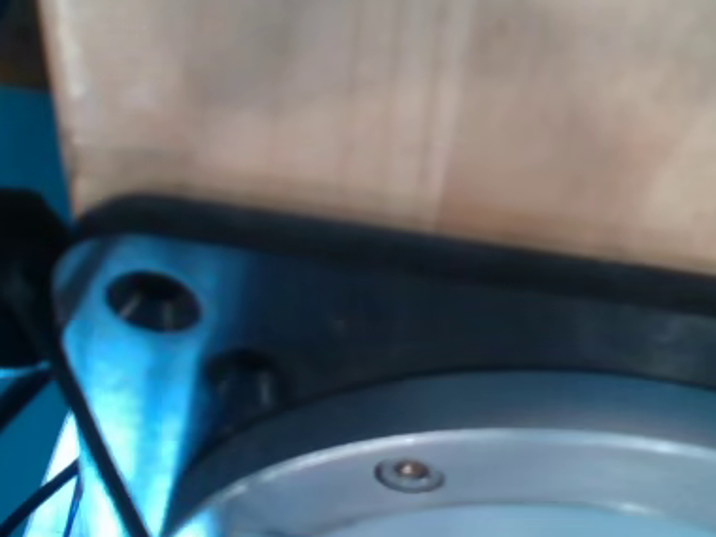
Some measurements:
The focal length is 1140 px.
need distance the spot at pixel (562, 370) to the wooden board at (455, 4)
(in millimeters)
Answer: 47 millimetres
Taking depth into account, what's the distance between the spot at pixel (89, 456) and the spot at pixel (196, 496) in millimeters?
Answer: 17 millimetres
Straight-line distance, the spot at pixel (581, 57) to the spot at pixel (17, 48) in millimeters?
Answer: 1162 millimetres
